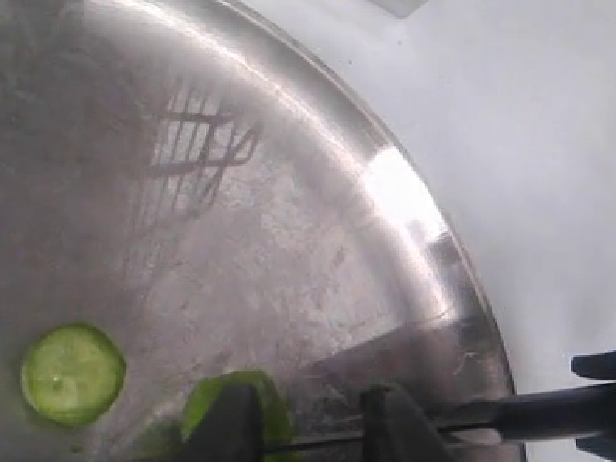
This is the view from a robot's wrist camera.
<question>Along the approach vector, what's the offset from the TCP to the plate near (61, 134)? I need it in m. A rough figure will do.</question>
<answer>About 0.09 m</answer>
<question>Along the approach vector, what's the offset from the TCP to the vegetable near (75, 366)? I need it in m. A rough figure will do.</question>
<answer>About 0.04 m</answer>
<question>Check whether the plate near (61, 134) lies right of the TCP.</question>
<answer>No</answer>
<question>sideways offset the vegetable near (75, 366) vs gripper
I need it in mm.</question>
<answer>51 mm to the left</answer>
